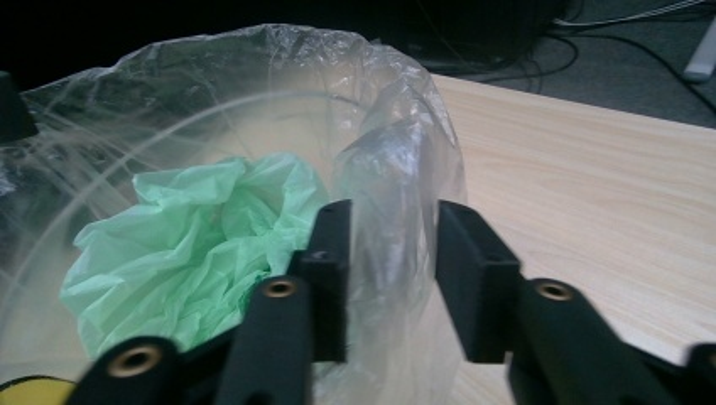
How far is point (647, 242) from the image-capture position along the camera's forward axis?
0.252 metres

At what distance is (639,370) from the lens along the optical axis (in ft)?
0.153

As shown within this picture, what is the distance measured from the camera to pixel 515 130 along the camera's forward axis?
0.354 m

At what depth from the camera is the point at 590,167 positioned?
0.997ft

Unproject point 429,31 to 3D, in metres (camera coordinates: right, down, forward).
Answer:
(0.293, -0.693, 1.481)

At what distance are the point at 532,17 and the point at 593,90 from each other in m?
0.385

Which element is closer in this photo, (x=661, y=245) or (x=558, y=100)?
(x=661, y=245)

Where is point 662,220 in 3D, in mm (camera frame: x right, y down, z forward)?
(217, 13, 259)

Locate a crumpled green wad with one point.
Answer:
(195, 245)

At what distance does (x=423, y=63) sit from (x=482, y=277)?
166.3 cm

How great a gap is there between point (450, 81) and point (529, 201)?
20.0 centimetres

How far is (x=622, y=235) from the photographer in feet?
0.851

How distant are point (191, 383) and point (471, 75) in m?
1.711

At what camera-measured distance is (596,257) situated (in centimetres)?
25.4

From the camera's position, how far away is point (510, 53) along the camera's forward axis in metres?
1.528

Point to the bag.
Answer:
[397,167]

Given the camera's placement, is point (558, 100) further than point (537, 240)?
Yes

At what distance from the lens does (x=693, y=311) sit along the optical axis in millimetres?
218

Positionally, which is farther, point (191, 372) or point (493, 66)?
point (493, 66)
